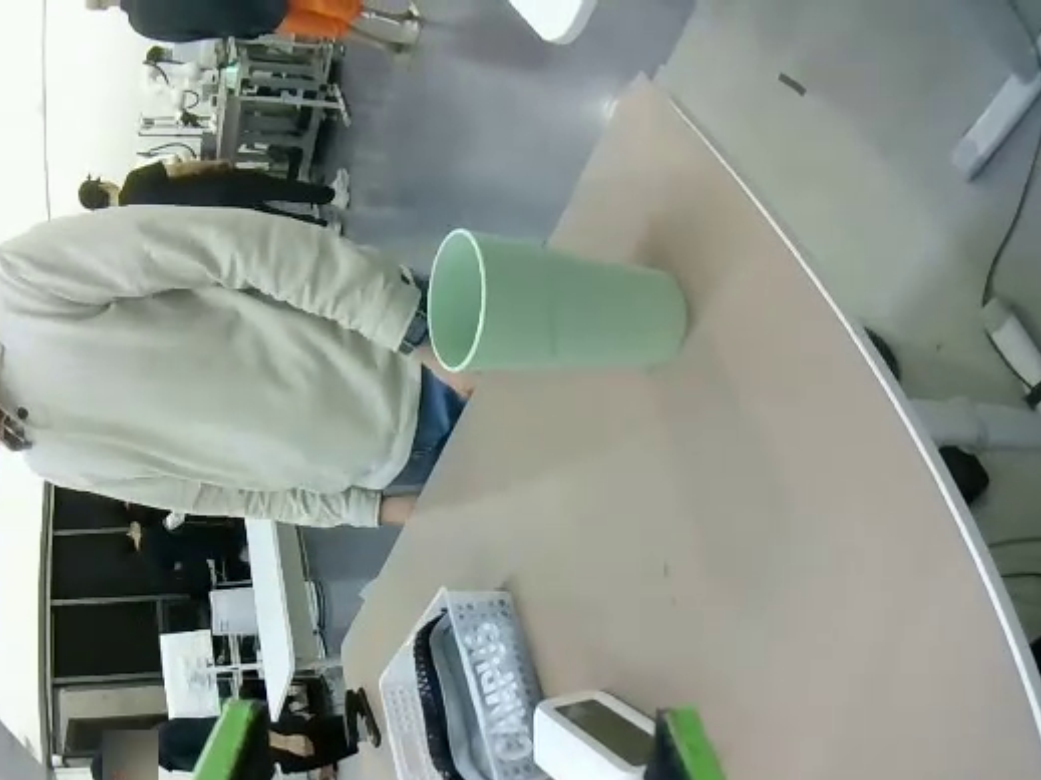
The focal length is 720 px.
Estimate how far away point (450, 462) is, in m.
0.860
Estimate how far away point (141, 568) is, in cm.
621.3
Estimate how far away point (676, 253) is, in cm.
46.4
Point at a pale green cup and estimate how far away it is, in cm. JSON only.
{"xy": [516, 305], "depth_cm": 40.3}
